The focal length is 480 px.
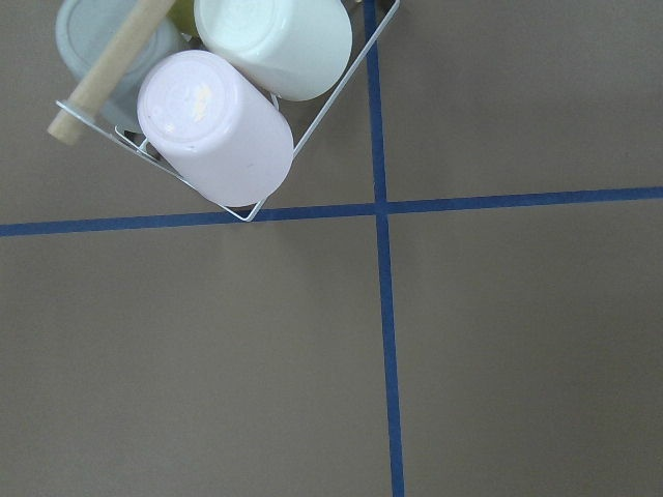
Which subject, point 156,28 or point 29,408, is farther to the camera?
point 29,408

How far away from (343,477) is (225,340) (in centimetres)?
15.0

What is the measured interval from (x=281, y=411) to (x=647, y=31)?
442mm

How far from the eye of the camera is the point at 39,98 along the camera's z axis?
1.347ft

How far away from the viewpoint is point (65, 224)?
408 millimetres

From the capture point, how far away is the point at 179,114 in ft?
0.795

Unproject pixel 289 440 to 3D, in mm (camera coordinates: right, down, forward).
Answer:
(-35, 157, 399)

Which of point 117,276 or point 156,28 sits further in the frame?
point 117,276

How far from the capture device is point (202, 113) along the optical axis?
242 millimetres

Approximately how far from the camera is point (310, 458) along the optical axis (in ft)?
1.308

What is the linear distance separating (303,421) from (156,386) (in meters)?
0.125

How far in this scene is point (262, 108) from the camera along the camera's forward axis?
0.878 feet

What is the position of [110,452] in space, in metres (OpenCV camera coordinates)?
(-0.185, 0.169, 0.402)

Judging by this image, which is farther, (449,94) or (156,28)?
(449,94)

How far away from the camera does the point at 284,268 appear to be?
40.3cm

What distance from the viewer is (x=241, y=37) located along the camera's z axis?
0.251 meters

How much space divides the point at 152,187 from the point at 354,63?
199 mm

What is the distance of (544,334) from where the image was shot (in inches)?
15.63

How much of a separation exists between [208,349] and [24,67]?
289 millimetres

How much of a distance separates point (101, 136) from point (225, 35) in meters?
0.210

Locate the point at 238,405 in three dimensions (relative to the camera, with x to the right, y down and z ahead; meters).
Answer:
(-0.078, 0.128, 0.401)
